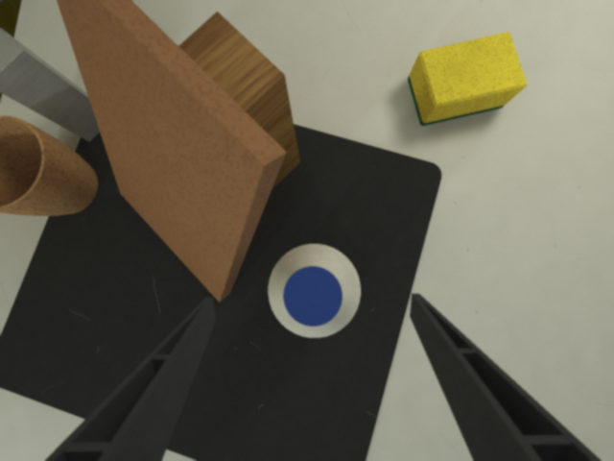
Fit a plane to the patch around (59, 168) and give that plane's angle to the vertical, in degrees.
3°

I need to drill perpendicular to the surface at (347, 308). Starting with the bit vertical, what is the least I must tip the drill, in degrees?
60°

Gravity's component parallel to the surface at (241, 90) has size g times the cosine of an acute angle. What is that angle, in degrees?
90°

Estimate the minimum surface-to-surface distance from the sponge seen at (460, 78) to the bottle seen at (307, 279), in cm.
16.1 cm

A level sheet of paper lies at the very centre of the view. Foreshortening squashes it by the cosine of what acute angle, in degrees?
7°

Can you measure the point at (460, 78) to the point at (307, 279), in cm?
24.4 cm

